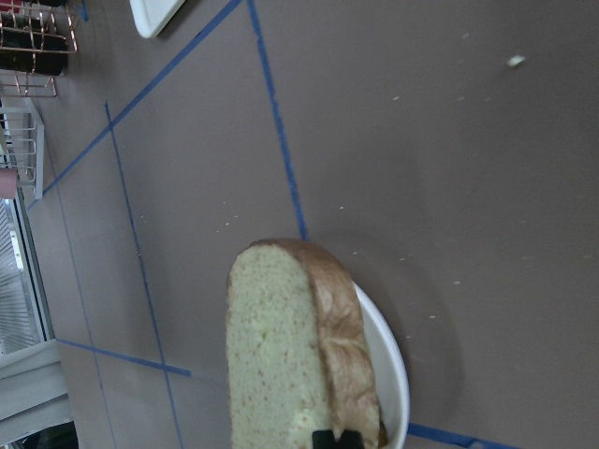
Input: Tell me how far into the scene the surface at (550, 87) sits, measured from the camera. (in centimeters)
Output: 23.2
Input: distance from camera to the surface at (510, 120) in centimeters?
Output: 24.9
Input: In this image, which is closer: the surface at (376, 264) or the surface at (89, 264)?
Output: surface at (376, 264)
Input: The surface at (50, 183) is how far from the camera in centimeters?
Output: 105.2
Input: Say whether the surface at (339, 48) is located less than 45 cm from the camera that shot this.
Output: yep
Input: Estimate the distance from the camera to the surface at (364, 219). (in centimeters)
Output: 34.1
